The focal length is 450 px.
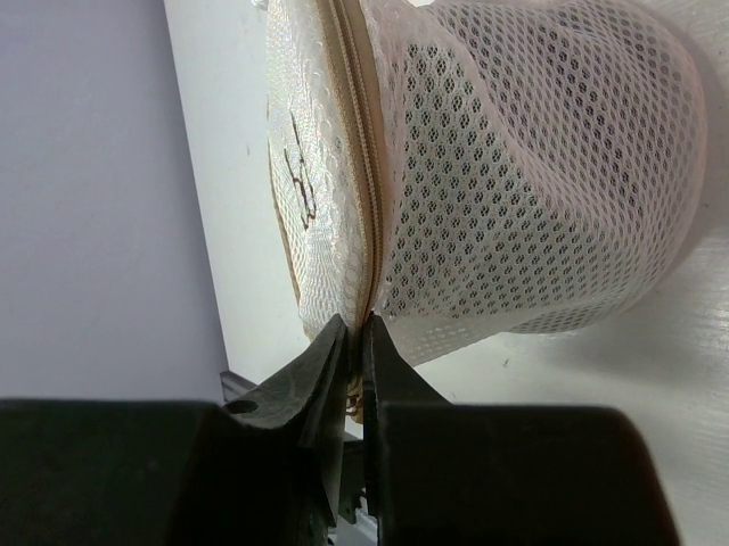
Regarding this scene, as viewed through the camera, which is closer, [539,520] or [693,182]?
[539,520]

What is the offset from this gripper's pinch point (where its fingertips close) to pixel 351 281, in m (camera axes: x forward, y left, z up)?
(-0.020, 0.004, 0.020)

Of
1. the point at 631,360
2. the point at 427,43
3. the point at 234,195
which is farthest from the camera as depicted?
the point at 234,195

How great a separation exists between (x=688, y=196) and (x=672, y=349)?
0.07 m

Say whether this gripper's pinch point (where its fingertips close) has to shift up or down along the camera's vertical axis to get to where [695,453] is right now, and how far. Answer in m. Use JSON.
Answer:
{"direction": "down", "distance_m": 0.056}

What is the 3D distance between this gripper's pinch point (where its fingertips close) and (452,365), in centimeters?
17.6

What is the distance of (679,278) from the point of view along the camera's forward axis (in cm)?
18.6

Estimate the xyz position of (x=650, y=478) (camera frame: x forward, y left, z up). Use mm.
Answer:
(27, -17, -12)

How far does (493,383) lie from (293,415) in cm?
24.0

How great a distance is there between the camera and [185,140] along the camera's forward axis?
0.70m

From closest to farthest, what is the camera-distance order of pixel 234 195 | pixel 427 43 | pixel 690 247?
1. pixel 427 43
2. pixel 690 247
3. pixel 234 195

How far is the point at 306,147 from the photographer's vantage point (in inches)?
5.36

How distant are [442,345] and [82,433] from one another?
0.14 meters

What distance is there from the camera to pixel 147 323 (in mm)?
671

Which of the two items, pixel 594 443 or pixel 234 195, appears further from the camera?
pixel 234 195

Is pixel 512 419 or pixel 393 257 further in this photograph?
pixel 393 257

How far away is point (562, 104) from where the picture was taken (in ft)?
0.47

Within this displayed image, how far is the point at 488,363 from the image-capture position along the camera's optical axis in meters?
0.28

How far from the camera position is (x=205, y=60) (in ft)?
1.85

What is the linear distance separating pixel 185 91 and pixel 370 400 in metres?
0.73

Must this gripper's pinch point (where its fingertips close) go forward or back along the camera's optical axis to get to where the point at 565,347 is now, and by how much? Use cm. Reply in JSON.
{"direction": "forward", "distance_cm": 8.8}

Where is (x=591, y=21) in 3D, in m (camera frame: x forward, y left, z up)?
(0.158, -0.079, 0.101)

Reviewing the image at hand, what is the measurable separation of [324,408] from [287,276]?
17.01 inches

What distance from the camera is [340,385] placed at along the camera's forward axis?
0.329 ft

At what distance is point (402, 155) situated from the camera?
4.91 inches

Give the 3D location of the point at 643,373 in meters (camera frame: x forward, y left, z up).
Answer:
(0.207, -0.125, -0.041)

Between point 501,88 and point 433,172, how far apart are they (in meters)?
0.04
